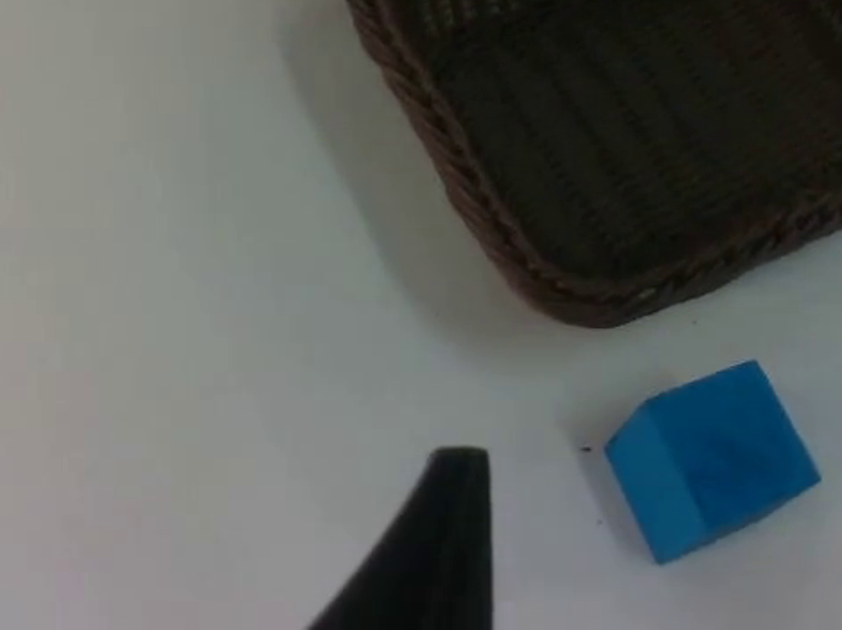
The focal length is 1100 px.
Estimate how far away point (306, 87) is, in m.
0.480
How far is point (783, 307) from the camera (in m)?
0.477
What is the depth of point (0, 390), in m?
0.385
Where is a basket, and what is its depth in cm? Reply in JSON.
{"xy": [672, 72], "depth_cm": 51.5}
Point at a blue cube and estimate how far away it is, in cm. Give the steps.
Location: (708, 458)
Edge pixels: (626, 497), (787, 417)
Apparent size = sqrt((787 - 626)**2 + (497 - 417)**2) = 180 px
True size ~ 6.7 cm
Depth = focal length * true size / apparent size = 1100 * 6.7 / 180 = 40.9 cm
